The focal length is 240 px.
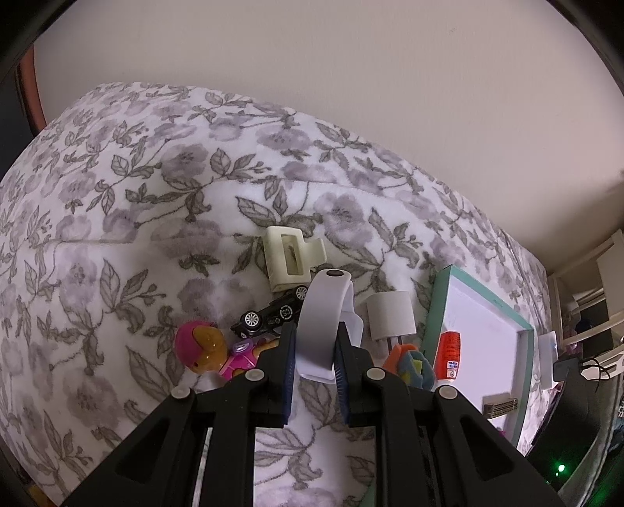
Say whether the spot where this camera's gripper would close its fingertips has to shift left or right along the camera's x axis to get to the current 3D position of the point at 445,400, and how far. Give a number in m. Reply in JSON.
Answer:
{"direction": "right", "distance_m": 0.044}

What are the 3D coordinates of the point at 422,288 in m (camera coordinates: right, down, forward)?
(0.129, 0.024, 0.254)

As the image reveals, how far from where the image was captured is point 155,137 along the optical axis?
0.250 metres

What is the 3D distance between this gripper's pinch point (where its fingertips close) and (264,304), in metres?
0.084

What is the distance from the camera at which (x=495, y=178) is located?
323mm

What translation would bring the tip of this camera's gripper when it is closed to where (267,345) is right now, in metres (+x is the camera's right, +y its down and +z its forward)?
(-0.032, 0.023, 0.041)

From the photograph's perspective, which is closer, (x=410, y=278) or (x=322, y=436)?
(x=322, y=436)

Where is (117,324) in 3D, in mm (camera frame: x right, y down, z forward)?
(-172, 50, 158)

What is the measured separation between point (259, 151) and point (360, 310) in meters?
0.226

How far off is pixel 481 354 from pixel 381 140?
1.176ft

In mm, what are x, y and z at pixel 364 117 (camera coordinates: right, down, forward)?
(87, -245, 328)

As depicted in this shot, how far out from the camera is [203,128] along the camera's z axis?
0.902 feet

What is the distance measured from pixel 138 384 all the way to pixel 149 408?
0.86 inches

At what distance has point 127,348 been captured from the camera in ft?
0.503

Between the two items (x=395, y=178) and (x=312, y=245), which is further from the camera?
(x=395, y=178)

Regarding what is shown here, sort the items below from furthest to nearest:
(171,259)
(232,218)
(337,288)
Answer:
(232,218) → (171,259) → (337,288)

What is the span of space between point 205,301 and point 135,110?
15.06 inches

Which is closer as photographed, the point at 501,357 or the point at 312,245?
the point at 312,245

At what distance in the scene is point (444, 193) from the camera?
347mm

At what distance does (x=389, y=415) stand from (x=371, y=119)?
40.0cm

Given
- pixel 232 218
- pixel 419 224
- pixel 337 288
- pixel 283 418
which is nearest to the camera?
pixel 283 418

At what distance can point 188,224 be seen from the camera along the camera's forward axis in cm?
21.5

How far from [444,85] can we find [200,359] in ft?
1.461

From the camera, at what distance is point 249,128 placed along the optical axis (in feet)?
0.962

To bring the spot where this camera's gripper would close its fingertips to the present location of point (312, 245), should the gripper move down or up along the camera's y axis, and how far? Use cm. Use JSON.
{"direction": "up", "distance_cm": 5.5}

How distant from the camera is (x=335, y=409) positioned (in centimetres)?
18.1

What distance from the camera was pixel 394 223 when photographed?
27.8 cm
